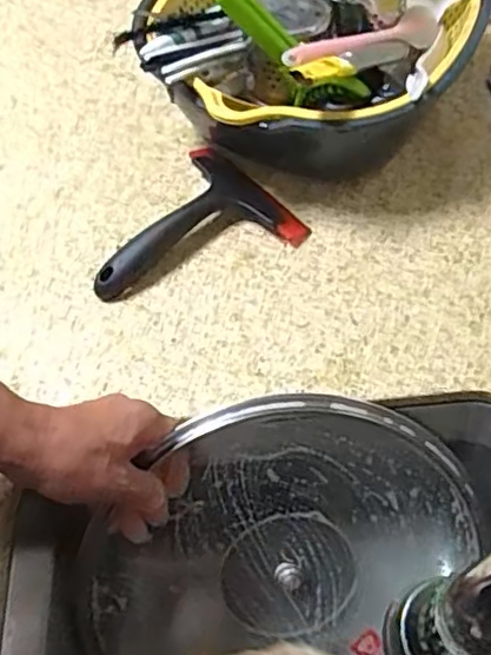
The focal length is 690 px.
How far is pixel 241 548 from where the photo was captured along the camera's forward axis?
0.549m

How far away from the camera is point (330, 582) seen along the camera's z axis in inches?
22.16

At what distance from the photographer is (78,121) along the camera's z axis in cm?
68.8

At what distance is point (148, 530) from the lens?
525mm

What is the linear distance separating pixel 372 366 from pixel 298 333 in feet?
0.209

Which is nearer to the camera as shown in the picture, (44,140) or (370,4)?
(370,4)

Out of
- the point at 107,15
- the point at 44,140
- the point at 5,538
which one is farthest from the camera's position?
the point at 107,15

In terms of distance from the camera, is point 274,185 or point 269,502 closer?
point 269,502

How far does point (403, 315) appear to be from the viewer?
53.9 cm

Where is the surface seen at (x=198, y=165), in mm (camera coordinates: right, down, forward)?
(-42, -146, 630)

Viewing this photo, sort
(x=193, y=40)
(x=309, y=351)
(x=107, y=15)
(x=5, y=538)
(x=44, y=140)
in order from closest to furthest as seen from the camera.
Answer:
(x=5, y=538), (x=309, y=351), (x=193, y=40), (x=44, y=140), (x=107, y=15)

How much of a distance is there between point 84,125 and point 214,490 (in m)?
0.381

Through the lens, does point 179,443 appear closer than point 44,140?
Yes

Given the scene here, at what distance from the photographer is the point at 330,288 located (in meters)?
0.559

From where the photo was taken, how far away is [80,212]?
0.627 metres

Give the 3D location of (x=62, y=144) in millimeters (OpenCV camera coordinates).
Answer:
(-173, -175, 674)

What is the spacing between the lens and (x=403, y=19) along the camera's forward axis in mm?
592

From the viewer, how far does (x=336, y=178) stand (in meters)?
0.609

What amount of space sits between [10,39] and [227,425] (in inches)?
20.87

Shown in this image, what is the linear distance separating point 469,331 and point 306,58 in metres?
0.237

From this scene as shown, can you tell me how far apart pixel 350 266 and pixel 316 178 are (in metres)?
0.097

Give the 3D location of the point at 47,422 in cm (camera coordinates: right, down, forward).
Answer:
(-12.0, 5.8, 43.3)

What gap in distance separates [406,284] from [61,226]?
0.302m
